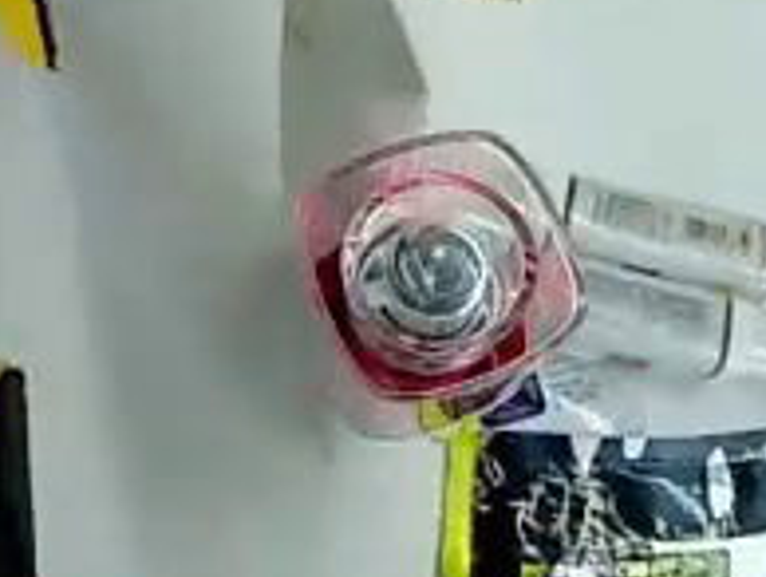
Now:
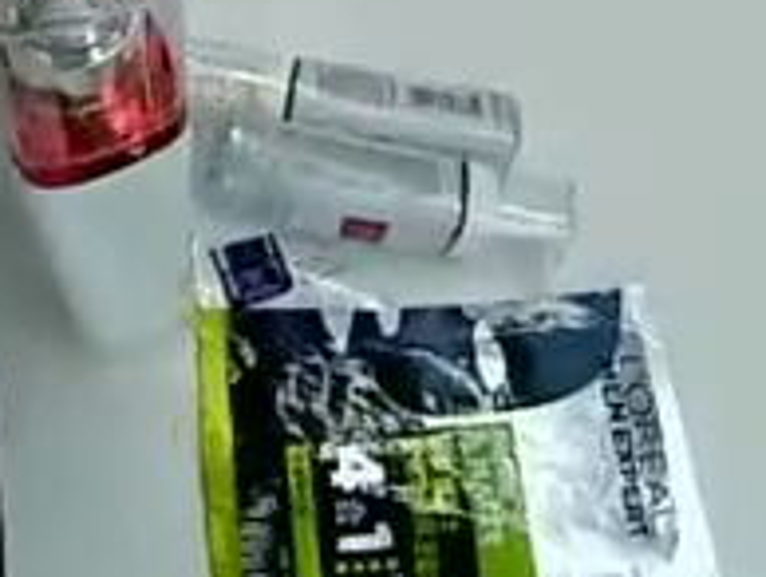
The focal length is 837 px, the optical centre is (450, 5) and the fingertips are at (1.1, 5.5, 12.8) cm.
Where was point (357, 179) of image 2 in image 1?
[628, 316]
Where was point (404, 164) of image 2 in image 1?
[674, 301]
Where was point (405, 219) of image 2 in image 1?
[666, 356]
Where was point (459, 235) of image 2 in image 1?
[716, 375]
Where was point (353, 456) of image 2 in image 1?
out of view
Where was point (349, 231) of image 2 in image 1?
[611, 363]
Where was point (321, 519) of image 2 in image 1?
out of view
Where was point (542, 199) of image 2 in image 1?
out of view
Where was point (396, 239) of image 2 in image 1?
[655, 373]
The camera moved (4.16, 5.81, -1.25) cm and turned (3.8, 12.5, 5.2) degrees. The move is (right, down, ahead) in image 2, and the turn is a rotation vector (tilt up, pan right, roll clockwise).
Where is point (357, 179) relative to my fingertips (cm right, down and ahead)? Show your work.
Same point in image 1: (628, 316)
Lens distortion: too large to triangulate
Depth ≈ 26.0 cm
Right of the camera = (x − centre x) × depth / focal length = (357 − 450) × 26.0 / 837 = -2.9 cm
Down from the camera = (y − centre y) × depth / focal length = (179 − 5) × 26.0 / 837 = 5.4 cm
Offset = (right, down, depth) − fingertips = (-2.9, 5.4, 26.0) − (1.1, 5.5, 12.8) = (-4.0, -0.1, 13.2) cm
Between the fingers? no
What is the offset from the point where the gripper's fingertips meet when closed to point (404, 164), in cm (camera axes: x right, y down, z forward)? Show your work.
Same point in image 1: (674, 301)
Lens distortion: too large to triangulate
Depth ≈ 27.1 cm
Right of the camera = (x − centre x) × depth / focal length = (404 − 450) × 27.1 / 837 = -1.5 cm
Down from the camera = (y − centre y) × depth / focal length = (164 − 5) × 27.1 / 837 = 5.1 cm
Offset = (right, down, depth) − fingertips = (-1.5, 5.1, 27.1) − (1.1, 5.5, 12.8) = (-2.6, -0.4, 14.3) cm
Between the fingers? no
